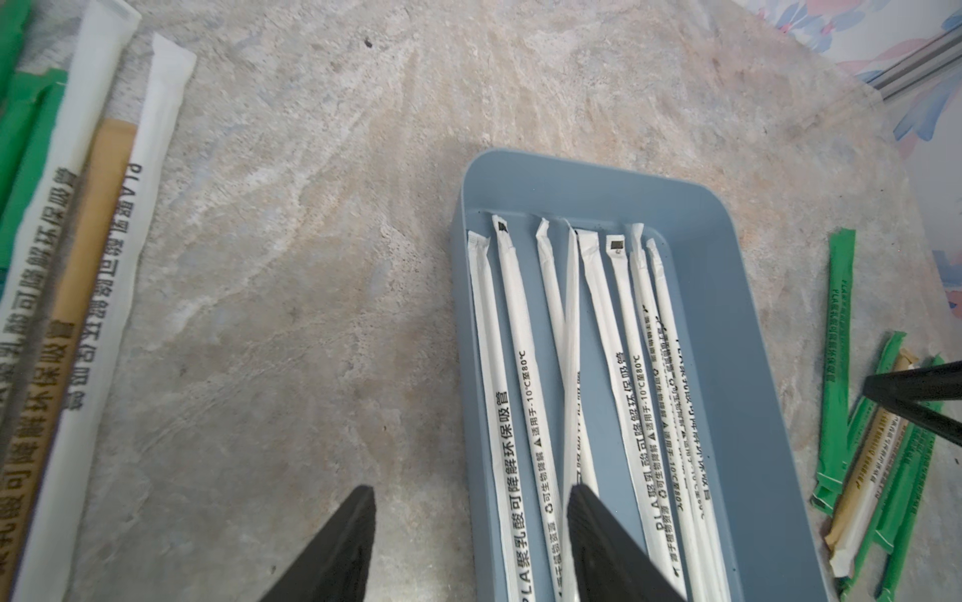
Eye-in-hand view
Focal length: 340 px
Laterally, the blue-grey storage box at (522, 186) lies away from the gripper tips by 2.6 cm right.
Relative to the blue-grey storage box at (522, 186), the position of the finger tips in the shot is lower.
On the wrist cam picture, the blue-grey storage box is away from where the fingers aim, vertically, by 5.9 cm up.
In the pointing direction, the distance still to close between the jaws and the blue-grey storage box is 12.7 cm.
